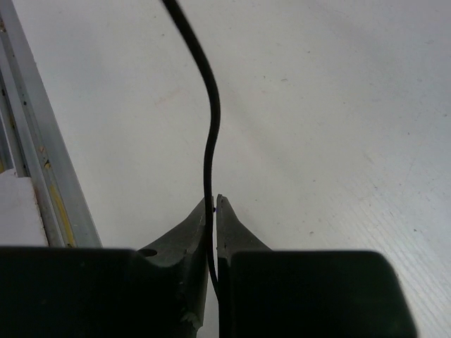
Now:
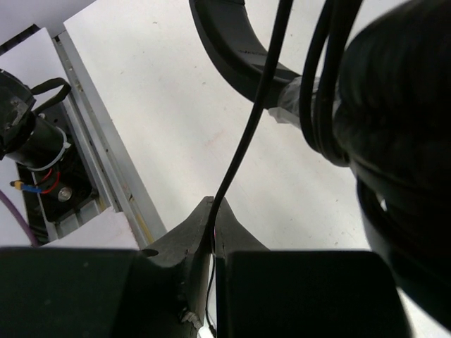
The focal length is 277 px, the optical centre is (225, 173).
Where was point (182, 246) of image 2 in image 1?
on the gripper
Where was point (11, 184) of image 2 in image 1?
out of view
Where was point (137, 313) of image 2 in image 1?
on the gripper
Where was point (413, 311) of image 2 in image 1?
hidden
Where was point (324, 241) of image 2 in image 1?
[296, 229]
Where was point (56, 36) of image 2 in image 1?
out of view
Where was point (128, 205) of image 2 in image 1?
[40, 171]
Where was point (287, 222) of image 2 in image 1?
[251, 203]
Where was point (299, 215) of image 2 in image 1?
[266, 195]
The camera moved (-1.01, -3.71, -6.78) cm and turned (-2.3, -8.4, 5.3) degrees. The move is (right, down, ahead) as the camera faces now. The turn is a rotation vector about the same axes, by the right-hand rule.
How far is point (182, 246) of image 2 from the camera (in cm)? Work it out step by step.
In image 1: it moves with the camera, so can't triangulate
Depth by eye ~ 8.2 cm
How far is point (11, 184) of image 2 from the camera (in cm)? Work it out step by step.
In image 1: out of view, so can't triangulate
Depth by eye ~ 36.2 cm
